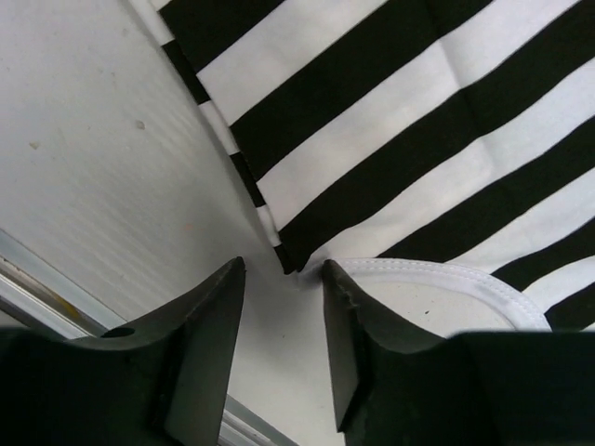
Camera-to-pixel [81, 94] range? (Unit: millimetres) Roughly is fine. Number only.
117

Range to pixel [348, 427]? (Unit: millimetres) Roughly is fine. Number only.
74

Pixel [525, 262] — depth? (Unit: millimetres) Roughly is fine. Number only.
160

Work out how much farther pixel [80, 245] lies from the camera than pixel [33, 34] does. (Unit: millimetres) Roughly is fine. Number only.
31

What's farther from the viewpoint: pixel [411, 312] or pixel [355, 138]?
pixel [411, 312]

Tell me the distance between pixel [525, 262] and pixel [81, 94]. (Unit: millimetres) Roughly is fine. Number only.
186

